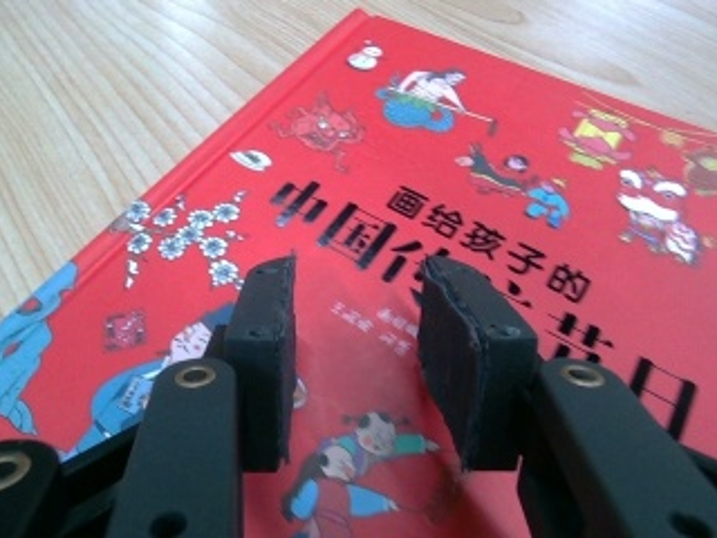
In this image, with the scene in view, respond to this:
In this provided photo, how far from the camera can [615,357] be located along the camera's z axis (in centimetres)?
11.3

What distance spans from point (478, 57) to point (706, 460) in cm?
14.3

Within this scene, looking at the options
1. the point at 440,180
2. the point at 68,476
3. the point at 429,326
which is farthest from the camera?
the point at 440,180

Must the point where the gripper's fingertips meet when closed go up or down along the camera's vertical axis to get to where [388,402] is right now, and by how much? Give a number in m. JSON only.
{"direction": "down", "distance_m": 0.022}

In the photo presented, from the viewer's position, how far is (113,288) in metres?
0.119

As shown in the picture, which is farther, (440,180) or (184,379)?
(440,180)

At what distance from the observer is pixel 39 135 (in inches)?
6.40

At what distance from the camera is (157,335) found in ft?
0.368

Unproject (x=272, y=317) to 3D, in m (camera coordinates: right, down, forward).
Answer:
(-0.013, 0.007, 0.075)

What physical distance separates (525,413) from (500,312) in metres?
0.015

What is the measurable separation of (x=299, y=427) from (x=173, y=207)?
71 mm

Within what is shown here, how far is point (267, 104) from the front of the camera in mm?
156

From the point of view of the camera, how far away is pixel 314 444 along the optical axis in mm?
100

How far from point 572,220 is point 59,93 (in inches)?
7.19

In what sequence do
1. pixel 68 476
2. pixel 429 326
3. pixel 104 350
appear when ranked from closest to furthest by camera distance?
pixel 68 476, pixel 429 326, pixel 104 350

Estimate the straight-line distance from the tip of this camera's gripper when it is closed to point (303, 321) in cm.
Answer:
1.4

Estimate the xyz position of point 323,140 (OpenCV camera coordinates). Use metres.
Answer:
(-0.011, -0.039, 0.147)

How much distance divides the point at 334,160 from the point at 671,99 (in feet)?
0.400

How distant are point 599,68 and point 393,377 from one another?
148 millimetres

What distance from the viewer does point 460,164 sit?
0.143 metres

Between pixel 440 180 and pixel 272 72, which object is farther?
pixel 272 72

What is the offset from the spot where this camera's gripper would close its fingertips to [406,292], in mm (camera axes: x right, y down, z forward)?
(12, -1, 7)

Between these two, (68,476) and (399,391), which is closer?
(68,476)

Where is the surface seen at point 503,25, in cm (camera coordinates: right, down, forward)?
(5.7, -9.7, 19.9)

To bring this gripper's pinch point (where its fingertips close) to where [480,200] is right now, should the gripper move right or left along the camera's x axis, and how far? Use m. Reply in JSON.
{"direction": "right", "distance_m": 0.033}

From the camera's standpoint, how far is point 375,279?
0.400 ft

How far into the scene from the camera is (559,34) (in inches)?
7.72
